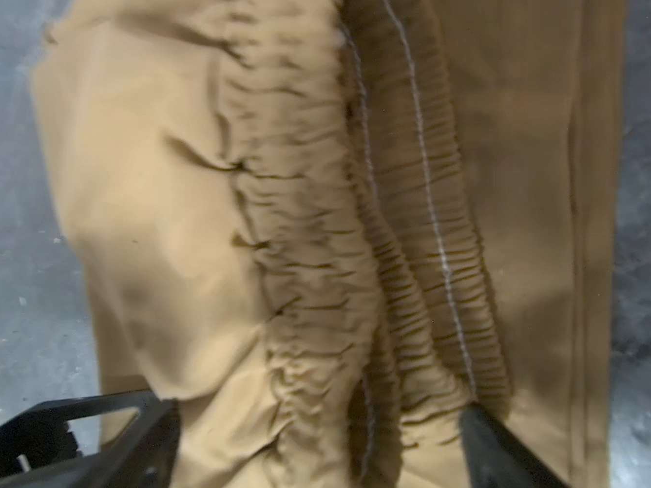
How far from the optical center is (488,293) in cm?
11.3

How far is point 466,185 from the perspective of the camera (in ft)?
0.365

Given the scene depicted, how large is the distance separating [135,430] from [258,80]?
9.3 centimetres

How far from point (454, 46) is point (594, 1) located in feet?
0.121

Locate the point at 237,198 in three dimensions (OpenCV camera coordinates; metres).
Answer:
(-0.028, -0.014, 0.105)

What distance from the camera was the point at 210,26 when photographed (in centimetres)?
10.6

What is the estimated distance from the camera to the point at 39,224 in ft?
1.021

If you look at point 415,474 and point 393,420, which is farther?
point 415,474

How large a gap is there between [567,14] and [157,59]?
0.434 ft

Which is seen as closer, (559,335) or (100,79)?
(559,335)

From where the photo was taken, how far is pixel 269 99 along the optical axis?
97 mm

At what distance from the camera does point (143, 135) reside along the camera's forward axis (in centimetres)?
12.7

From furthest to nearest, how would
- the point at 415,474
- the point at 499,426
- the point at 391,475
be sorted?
the point at 415,474, the point at 391,475, the point at 499,426

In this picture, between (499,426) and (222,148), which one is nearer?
(499,426)

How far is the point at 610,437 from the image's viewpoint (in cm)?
10.2

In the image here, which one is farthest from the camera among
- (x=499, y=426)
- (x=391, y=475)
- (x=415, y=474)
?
(x=415, y=474)

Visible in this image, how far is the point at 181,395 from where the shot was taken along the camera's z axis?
0.127 m

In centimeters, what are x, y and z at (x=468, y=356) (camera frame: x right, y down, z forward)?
(4.7, 3.5, 11.1)

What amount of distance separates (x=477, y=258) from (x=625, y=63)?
0.064 m

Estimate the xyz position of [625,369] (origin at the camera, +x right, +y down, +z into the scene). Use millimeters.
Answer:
(88, 34, 98)

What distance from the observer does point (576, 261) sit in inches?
3.92

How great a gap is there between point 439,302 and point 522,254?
30mm

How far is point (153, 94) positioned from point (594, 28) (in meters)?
0.142
